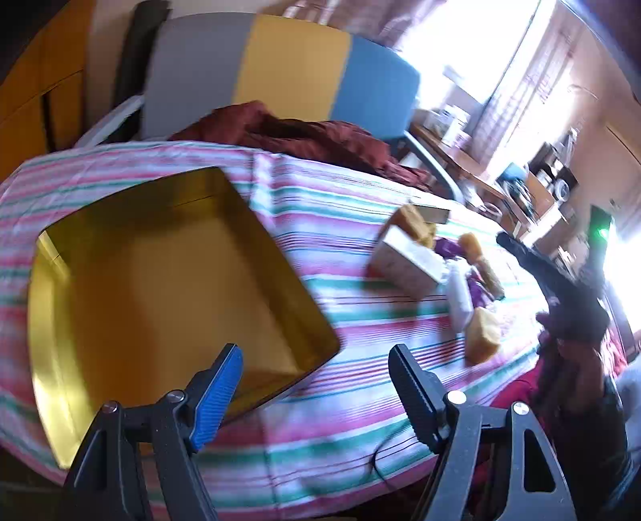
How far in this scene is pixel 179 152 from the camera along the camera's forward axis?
0.360 metres

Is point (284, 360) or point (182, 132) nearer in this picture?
point (284, 360)

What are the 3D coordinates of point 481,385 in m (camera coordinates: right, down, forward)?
(0.246, 0.155, 0.280)

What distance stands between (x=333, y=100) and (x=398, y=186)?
1.805 ft

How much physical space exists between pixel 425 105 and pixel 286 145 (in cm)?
116.9

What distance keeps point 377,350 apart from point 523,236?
7.456 feet

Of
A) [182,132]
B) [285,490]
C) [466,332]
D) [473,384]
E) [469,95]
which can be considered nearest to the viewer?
[285,490]

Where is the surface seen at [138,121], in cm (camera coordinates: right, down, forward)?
(-68.6, -61.7, 62.0)

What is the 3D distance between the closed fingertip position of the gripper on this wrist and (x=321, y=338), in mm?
80

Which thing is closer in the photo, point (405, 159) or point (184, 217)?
point (184, 217)

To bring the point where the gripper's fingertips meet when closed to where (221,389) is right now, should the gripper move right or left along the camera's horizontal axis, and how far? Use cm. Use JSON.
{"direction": "left", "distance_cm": 3.7}

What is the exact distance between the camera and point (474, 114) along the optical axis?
108.8 cm

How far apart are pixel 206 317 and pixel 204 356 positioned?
40 mm

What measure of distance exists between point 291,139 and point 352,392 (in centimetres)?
53.9

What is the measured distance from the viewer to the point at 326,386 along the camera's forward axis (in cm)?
22.3

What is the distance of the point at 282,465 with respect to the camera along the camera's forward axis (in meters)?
0.168

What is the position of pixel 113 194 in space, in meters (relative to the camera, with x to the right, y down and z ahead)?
(-0.238, -0.101, 0.206)

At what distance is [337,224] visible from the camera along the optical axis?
1.202 ft

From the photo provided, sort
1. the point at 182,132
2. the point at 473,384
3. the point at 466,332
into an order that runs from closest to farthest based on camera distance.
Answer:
the point at 473,384 < the point at 466,332 < the point at 182,132

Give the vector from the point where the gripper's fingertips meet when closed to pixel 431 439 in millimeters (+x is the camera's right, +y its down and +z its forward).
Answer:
(38, 17, -70)

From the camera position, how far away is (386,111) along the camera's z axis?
833 millimetres

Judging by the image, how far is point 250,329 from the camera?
233 mm

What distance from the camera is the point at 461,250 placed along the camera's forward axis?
0.398 m

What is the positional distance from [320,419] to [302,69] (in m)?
1.002

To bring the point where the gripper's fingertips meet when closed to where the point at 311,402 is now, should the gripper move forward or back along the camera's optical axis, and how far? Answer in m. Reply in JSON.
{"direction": "forward", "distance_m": 0.080}

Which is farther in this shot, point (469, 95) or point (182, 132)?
point (469, 95)

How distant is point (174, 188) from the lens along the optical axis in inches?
10.18
